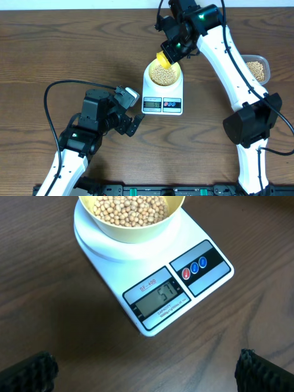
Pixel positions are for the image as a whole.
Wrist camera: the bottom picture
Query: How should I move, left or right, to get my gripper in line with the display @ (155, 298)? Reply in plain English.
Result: To line up with the display @ (155, 298), the gripper must shift right.
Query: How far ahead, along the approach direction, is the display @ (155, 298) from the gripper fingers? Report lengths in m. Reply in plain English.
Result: Along the tool axis, the display @ (155, 298) sits beyond the tool tip by 0.140 metres.
